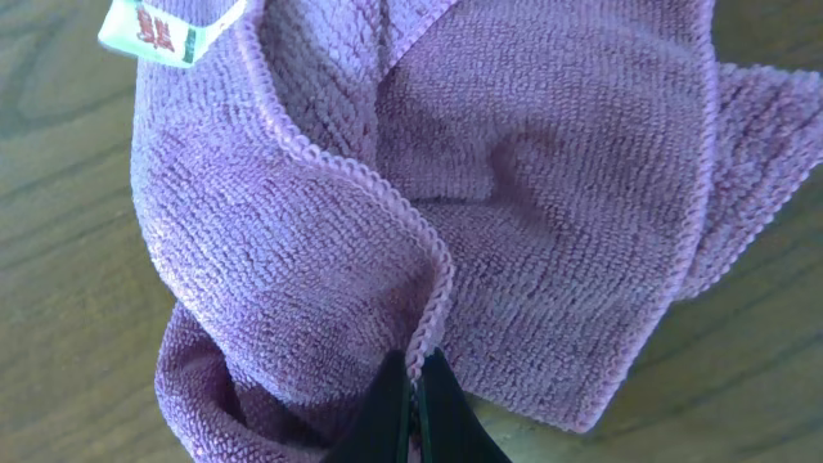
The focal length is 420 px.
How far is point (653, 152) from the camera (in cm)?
9.7
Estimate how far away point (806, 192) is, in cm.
9.8
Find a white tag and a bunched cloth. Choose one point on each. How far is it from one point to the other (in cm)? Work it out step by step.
White tag: at (153, 30), depth ≈ 10.1 cm
Bunched cloth: at (540, 193), depth ≈ 10.4 cm
Gap across the image ≈ 10.4 cm
Depth gap = 10.4 − 10.1 = 0.3 cm
Total distance = √(gap across the image² + depth gap²) = √(10.4² + 0.3²) = 10.4 cm
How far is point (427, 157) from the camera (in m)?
0.117
